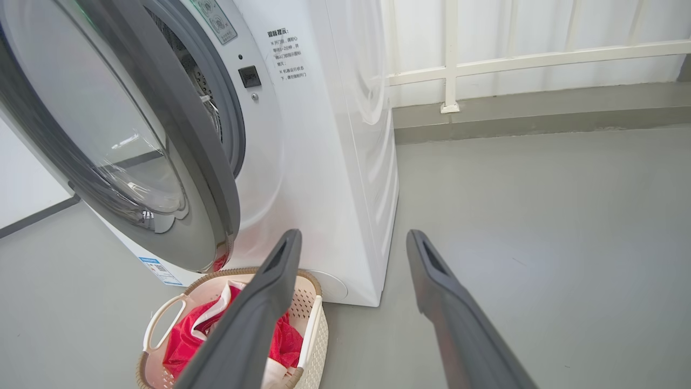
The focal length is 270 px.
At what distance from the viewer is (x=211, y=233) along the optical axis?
0.296 m

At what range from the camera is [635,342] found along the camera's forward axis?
43.2 centimetres

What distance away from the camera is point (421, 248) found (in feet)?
0.312

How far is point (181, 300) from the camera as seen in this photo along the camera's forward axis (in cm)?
53.1

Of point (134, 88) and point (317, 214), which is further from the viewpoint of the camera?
point (317, 214)

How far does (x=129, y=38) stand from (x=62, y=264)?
52.47 inches

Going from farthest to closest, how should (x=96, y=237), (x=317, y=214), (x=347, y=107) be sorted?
1. (x=96, y=237)
2. (x=317, y=214)
3. (x=347, y=107)

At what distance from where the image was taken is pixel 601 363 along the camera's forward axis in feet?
1.385

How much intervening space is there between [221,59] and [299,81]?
111mm

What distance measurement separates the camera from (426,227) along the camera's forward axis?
76.2 cm

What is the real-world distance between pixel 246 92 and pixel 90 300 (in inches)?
36.91

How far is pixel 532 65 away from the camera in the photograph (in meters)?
1.035

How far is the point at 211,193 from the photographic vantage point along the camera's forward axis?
259mm

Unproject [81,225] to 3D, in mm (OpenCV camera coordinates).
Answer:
(-1294, 47, 1261)

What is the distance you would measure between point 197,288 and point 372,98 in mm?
525

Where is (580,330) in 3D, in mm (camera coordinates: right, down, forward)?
(438, 213, 469)

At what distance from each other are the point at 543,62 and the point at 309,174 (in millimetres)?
1199

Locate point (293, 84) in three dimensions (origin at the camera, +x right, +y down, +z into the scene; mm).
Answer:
(-57, -148, 296)

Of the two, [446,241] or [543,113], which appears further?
[543,113]

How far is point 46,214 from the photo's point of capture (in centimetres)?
147.4

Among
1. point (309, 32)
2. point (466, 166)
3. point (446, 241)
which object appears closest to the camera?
point (309, 32)

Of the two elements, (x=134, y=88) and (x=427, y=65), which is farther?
(x=427, y=65)

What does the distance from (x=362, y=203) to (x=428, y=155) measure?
2.436 feet
